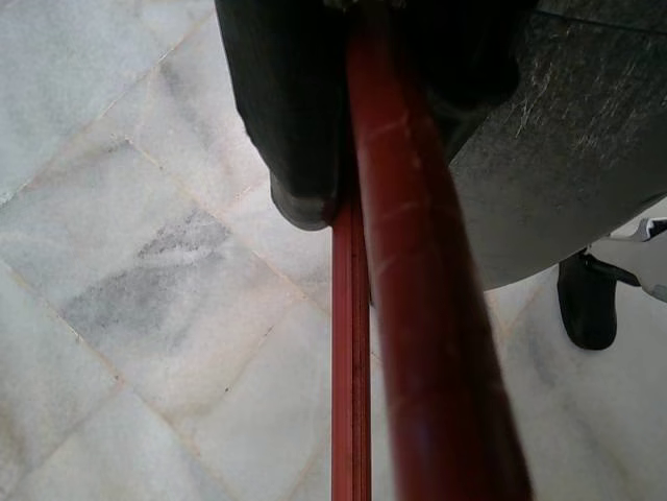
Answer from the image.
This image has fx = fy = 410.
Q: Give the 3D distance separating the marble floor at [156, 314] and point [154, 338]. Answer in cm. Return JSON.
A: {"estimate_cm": 3}
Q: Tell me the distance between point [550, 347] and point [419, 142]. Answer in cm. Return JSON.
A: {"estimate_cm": 61}
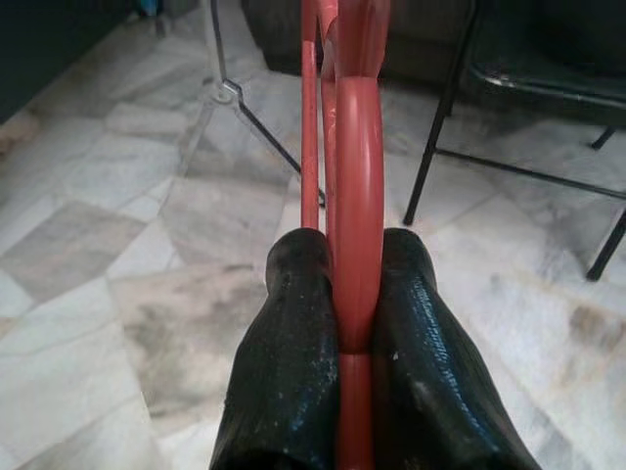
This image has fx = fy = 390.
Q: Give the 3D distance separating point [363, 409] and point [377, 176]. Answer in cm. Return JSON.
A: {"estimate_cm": 4}
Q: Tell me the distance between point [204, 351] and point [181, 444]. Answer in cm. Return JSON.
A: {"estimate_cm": 16}
